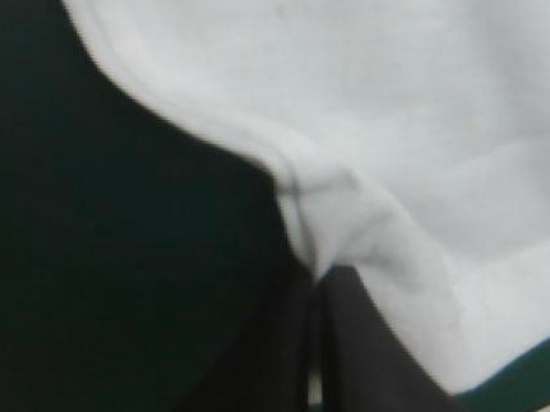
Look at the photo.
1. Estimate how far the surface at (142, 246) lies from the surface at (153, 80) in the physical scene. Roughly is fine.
34 mm
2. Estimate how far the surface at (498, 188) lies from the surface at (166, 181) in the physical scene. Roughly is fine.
68 mm
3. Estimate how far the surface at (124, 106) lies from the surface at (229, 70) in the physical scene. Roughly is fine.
18 mm
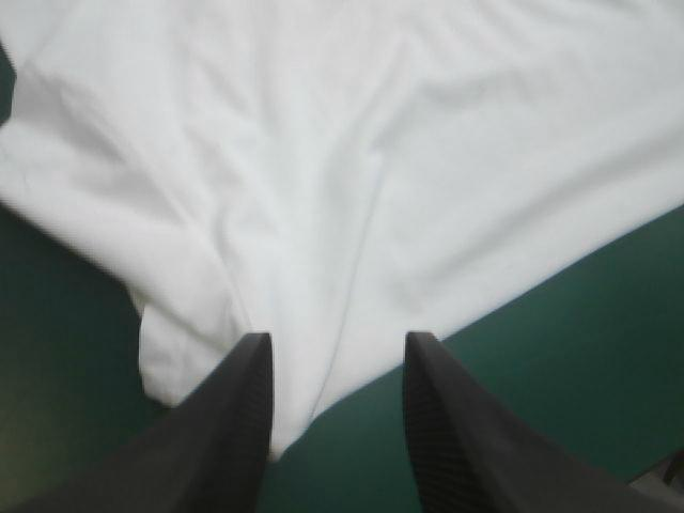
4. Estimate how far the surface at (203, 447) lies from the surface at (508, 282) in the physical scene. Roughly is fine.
292 mm
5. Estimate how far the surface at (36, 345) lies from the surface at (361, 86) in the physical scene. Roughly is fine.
234 mm
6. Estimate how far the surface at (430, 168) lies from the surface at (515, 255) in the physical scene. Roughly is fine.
79 mm
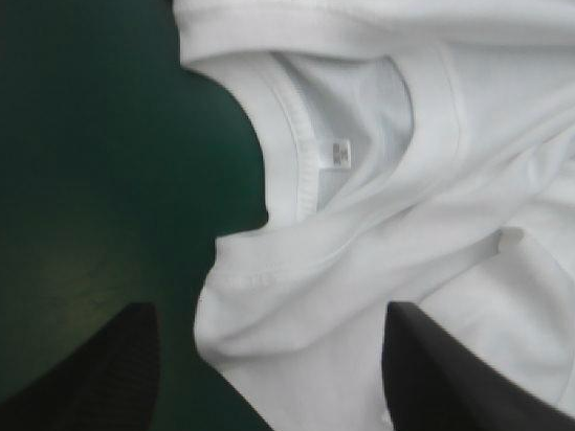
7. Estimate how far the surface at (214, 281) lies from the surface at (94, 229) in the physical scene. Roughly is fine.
66 mm
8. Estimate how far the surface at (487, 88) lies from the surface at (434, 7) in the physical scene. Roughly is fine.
45 mm
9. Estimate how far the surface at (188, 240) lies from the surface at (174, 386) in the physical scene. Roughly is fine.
76 mm
